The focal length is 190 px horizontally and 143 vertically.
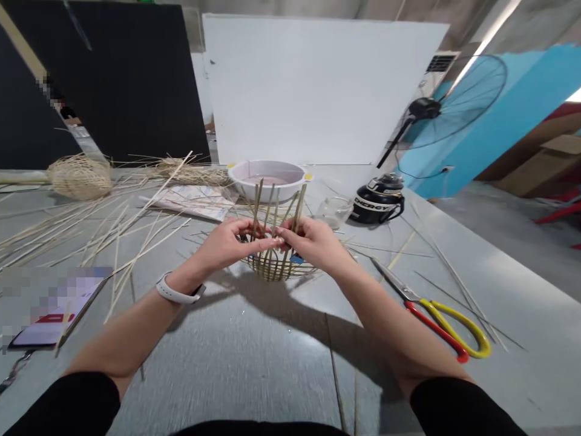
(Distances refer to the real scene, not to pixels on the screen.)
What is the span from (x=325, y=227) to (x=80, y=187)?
75.3 cm

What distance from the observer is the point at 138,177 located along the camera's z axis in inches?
26.72

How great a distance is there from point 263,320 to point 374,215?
469 mm

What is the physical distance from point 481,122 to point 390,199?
2.122 metres

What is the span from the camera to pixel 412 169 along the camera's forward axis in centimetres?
225.6

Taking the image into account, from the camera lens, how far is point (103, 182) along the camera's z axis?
52.1cm

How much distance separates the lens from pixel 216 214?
0.565 meters

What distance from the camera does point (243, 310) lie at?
1.135ft

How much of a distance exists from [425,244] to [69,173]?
104.7 cm

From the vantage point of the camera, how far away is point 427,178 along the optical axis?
2.508 metres

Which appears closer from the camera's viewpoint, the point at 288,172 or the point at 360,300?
the point at 360,300

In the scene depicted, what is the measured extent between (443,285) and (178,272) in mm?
552

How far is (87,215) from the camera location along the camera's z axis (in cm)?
49.0

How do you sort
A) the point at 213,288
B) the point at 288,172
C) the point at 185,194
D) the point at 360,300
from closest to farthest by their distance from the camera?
the point at 360,300
the point at 213,288
the point at 185,194
the point at 288,172

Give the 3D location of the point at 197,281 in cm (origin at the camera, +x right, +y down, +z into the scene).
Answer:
(-12.4, 11.0, 23.2)

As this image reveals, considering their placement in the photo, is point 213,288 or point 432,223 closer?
point 213,288

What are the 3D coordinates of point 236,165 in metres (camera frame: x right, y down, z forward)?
(-0.209, -0.265, 0.694)

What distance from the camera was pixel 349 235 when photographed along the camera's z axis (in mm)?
577

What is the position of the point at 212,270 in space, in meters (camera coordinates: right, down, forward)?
(-0.102, 0.090, 0.232)

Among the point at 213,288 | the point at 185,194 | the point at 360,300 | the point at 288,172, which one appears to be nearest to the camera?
the point at 360,300

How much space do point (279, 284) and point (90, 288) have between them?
375 millimetres

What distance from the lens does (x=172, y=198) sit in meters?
0.619
